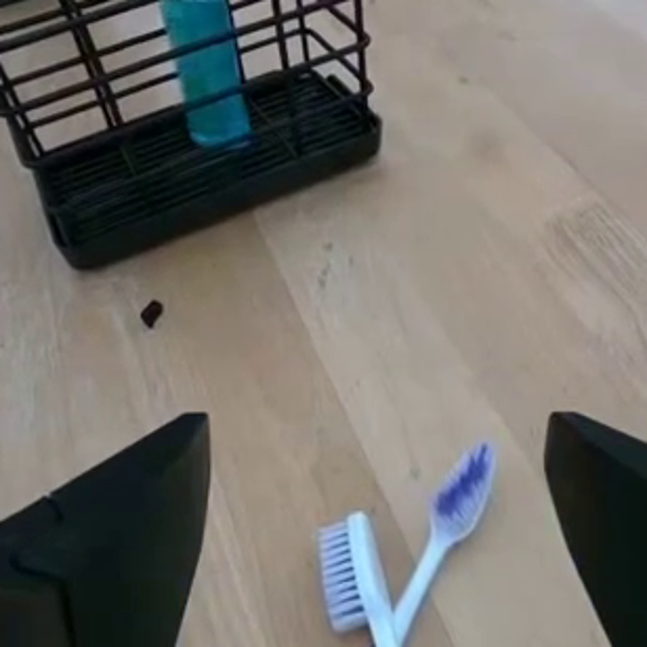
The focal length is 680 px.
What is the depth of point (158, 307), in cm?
27.5
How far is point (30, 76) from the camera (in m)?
0.386
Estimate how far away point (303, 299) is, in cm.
27.2
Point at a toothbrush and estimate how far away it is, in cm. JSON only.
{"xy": [347, 551], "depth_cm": 19.6}
